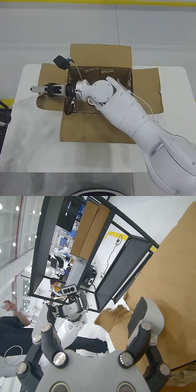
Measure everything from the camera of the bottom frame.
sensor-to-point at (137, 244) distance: 76.7 centimetres.
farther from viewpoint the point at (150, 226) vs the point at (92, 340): The point at (150, 226).
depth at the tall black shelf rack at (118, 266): 94.5 centimetres.
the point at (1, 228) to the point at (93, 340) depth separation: 177.1 centimetres.
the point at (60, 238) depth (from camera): 355.5 centimetres.
